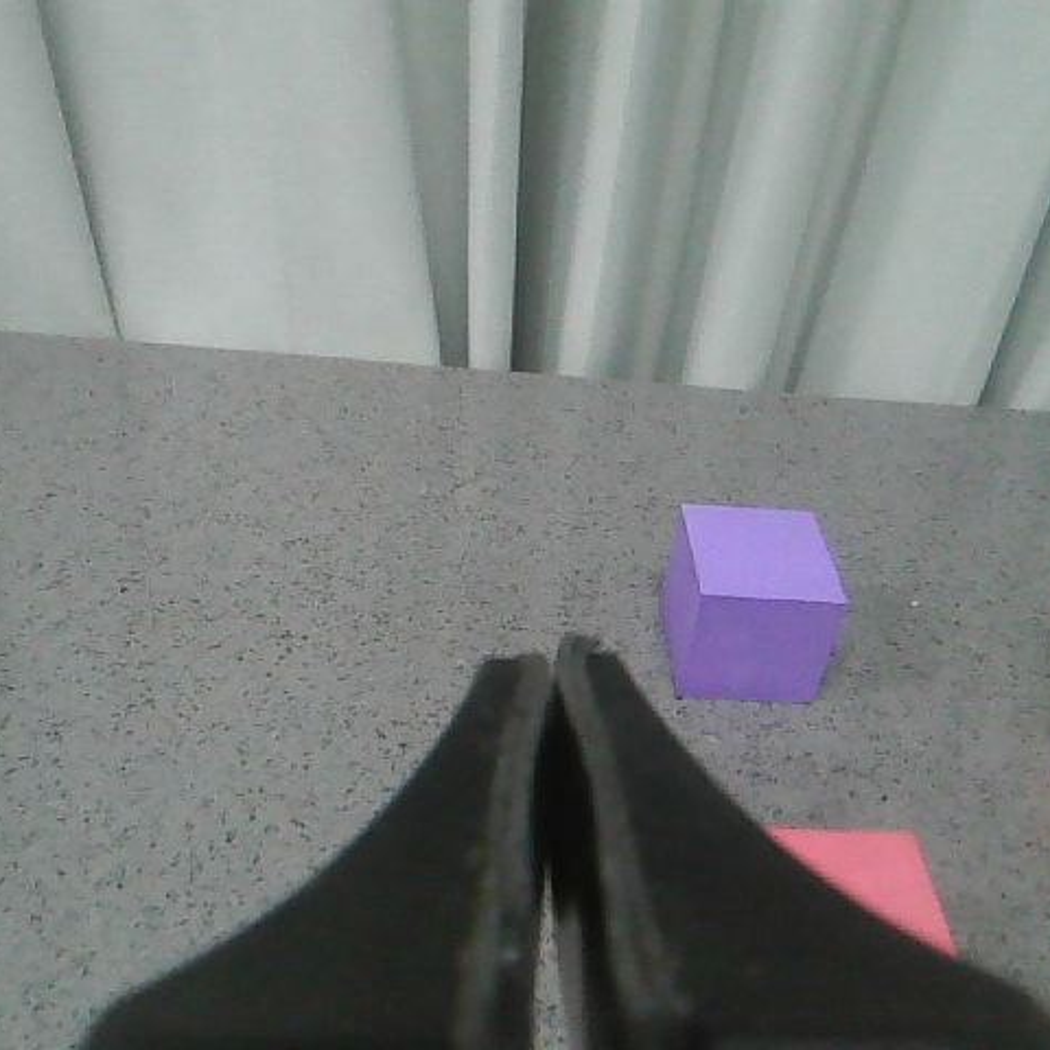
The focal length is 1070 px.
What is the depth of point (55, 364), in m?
0.635
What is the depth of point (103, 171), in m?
0.620
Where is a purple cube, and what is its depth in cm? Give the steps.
Position in the image: (753, 589)
Opposite edges: (750, 699), (759, 509)
Apparent size = √((759 - 750)² + (699 - 509)²) = 190 px
Real size ≈ 8.3 cm
Distance = focal length × real size / apparent size = 1070 × 8.3 / 190 = 46.7 cm
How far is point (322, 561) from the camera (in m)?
0.514
